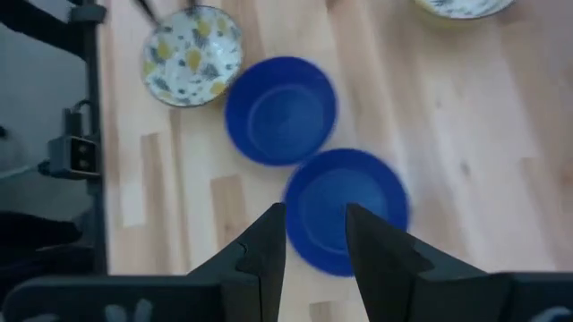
1. Turning the camera which way, left or right, would succeed in moving the patterned cream-white ceramic bowl at x=192, y=49 toward the centre of the frame?
left
2. Which side edge of the image is the patterned cream-white ceramic bowl at x=192, y=49 close to, right or left?
left
